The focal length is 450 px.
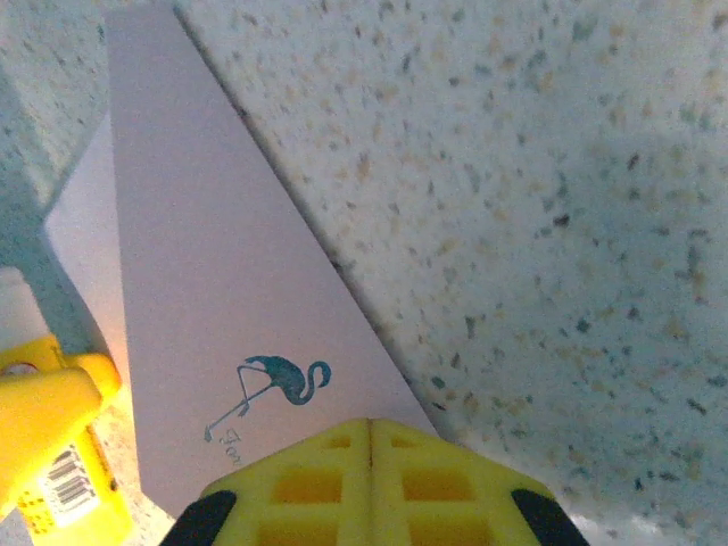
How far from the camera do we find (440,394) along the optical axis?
0.10 metres

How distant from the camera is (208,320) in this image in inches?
5.23

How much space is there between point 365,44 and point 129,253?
0.10m

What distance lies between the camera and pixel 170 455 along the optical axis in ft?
0.49

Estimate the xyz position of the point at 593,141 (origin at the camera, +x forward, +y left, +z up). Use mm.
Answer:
(79, -41, 24)

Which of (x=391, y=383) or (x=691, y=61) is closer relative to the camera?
(x=691, y=61)

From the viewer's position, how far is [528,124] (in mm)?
84

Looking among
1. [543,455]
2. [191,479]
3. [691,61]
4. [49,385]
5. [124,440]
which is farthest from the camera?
[124,440]

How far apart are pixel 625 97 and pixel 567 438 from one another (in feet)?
0.21

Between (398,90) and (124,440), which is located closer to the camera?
(398,90)

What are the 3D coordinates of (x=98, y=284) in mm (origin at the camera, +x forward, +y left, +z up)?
(161, 97, -3)

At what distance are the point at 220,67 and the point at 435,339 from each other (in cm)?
9.1

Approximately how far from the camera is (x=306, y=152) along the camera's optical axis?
109 mm

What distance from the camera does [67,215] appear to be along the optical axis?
0.17 metres

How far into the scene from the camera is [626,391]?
8.2 cm

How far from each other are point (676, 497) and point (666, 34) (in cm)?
8.1

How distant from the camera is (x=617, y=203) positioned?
0.08 m

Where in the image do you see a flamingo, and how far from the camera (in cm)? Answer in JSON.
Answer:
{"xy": [280, 380], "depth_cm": 12.2}
